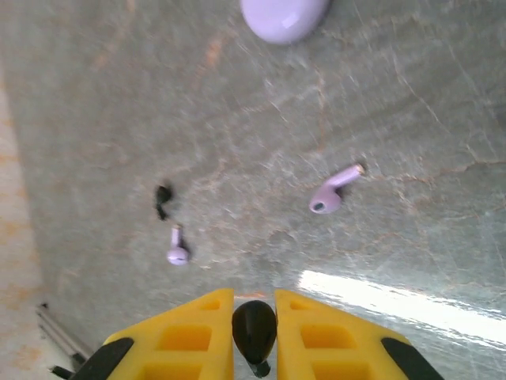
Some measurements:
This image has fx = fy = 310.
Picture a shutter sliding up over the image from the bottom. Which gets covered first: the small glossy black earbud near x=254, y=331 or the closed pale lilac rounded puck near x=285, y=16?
the small glossy black earbud
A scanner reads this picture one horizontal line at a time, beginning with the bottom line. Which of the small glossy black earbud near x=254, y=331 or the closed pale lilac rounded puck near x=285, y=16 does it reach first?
the small glossy black earbud
